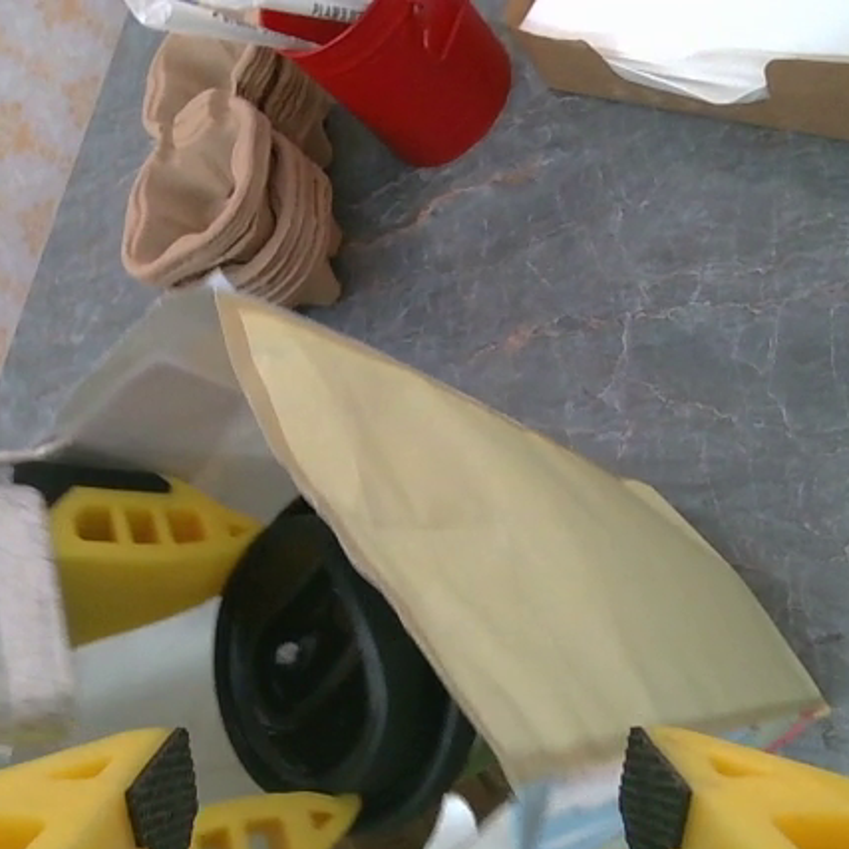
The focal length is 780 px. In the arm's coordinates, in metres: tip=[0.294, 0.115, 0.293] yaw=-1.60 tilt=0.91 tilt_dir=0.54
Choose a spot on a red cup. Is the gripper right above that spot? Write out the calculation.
Red cup: at (420, 68)
Where the gripper would land: (796, 710)
Offset right in the image: about -0.128 m
Offset up in the image: about 0.325 m
Image right, in the arm's axes = (cos(yaw), sin(yaw)) = (cos(-1.60), sin(-1.60)) = (-0.029, -1.000)
Image up, in the arm's axes = (-sin(yaw), cos(yaw)) = (1.000, -0.029)
Move = offset right * image right + offset up * image up = -0.128 * (-0.029, -1.000) + 0.325 * (1.000, -0.029) = (0.329, 0.119) m
New position = tip + move = (0.294, 0.115) + (0.329, 0.119) = (0.623, 0.234) m
Distance to move = sqrt(0.329^2 + 0.119^2) = 0.350 m
Lined up (within 0.02 m)? 0.350 >= 0.02, so no
